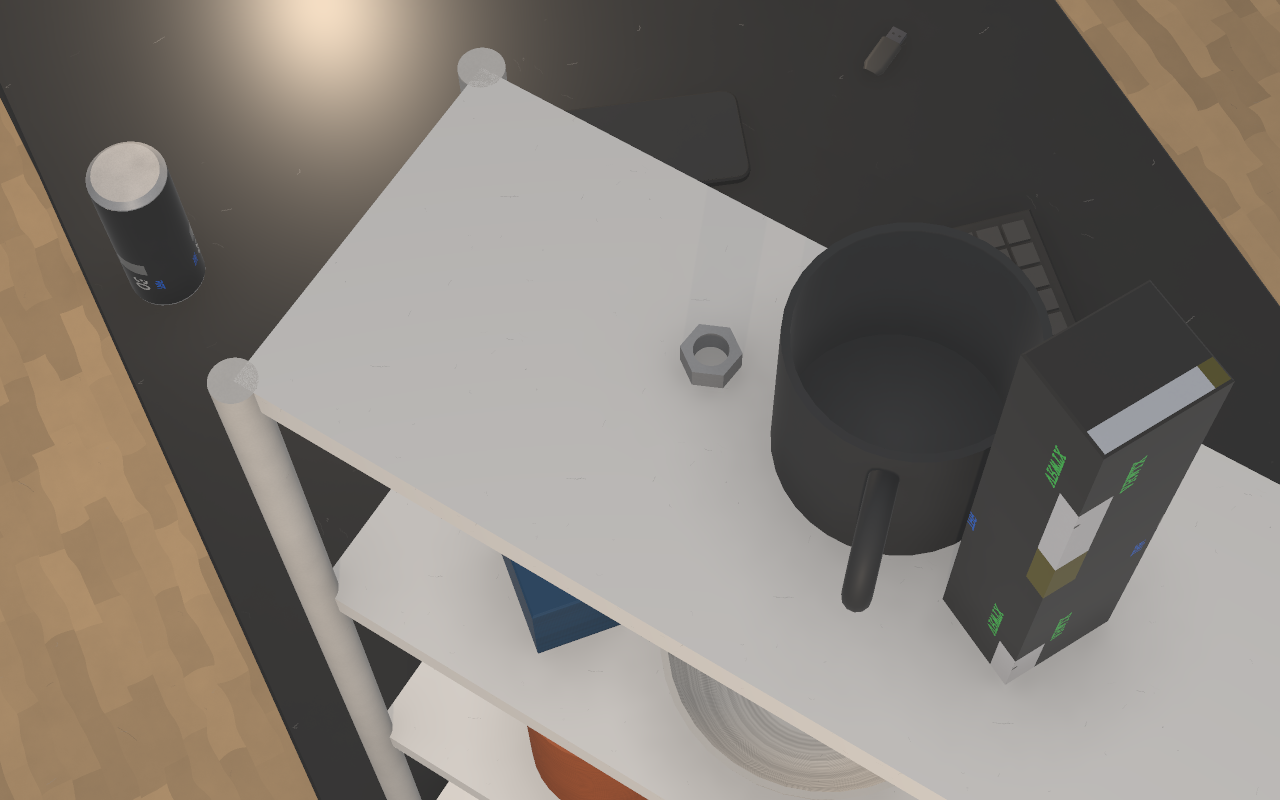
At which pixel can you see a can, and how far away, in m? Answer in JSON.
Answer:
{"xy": [146, 222], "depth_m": 1.384}

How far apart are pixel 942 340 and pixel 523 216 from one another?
0.16m

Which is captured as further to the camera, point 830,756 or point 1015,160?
point 1015,160

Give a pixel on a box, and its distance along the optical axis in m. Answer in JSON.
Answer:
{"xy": [1081, 476], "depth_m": 0.558}

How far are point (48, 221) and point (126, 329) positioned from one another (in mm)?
846

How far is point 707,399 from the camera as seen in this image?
0.75 m

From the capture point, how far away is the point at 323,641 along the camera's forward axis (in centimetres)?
97.3

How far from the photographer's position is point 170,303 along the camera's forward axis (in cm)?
147.7

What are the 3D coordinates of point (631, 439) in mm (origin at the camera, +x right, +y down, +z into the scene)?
(-3, 14, 742)

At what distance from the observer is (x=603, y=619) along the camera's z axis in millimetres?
913

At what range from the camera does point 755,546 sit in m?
0.72

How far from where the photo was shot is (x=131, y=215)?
4.501ft

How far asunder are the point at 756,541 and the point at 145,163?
77.2 cm

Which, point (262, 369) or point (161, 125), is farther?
point (161, 125)

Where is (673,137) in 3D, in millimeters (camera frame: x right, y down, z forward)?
(24, -189, 1530)

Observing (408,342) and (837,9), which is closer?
(408,342)

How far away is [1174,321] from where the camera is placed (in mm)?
557

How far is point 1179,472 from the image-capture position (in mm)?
597

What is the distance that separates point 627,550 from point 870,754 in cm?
10.7
